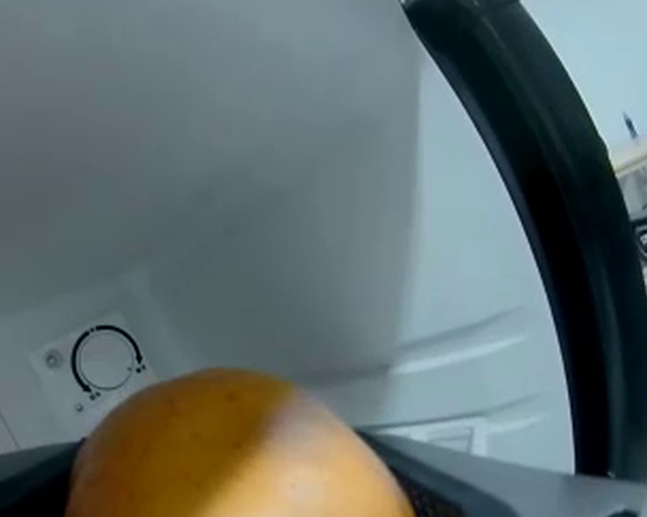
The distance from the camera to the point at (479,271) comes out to 126 millimetres.
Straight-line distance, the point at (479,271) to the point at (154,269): 180 millimetres.
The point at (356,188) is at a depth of 133 millimetres.
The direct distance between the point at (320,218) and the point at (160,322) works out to 136 millimetres.
